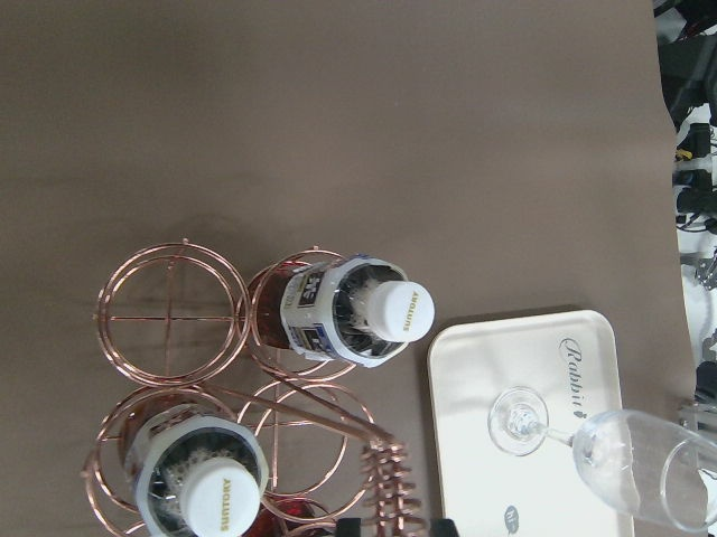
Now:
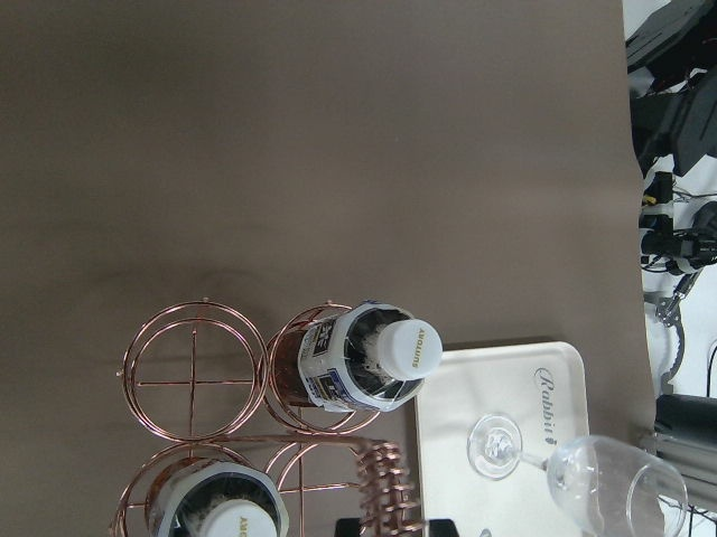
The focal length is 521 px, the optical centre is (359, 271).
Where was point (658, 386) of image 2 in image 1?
[698, 353]
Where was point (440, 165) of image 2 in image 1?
[451, 124]
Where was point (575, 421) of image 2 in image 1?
[606, 393]
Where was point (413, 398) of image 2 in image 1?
[429, 374]
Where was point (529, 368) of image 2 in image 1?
[554, 339]
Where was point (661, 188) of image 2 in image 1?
[697, 141]
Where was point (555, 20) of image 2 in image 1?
out of view
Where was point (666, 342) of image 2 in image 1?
[707, 306]
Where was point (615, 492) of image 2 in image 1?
[649, 469]
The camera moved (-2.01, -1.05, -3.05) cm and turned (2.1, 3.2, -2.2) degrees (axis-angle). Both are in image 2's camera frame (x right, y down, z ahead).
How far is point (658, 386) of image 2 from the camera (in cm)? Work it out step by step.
Match in image 1: (698, 353)
Lens distortion: small
With the camera's turn undone = (698, 353) rotated by (-2.1, -3.2, 2.2) degrees = (656, 382)
Disparity in y = 382 - 386 = -4 px, too small to triangulate
Depth: about 80.2 cm
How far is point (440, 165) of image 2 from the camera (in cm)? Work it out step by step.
Match in image 1: (451, 124)
Lens distortion: small
With the camera's turn undone = (451, 124) rotated by (-2.1, -3.2, 2.2) degrees = (426, 149)
Disparity in y = 149 - 165 = -16 px
Pixels from centre = 149 - 271 = -122 px
Depth = (focal length * move down - pixels from centre * move ahead) / disparity = (521 * (-1.05) - (-122) * (-3.05)) / (-16) = (-547.05 - 372.1) / (-16) = -919.15 / (-16) = 57.4 cm
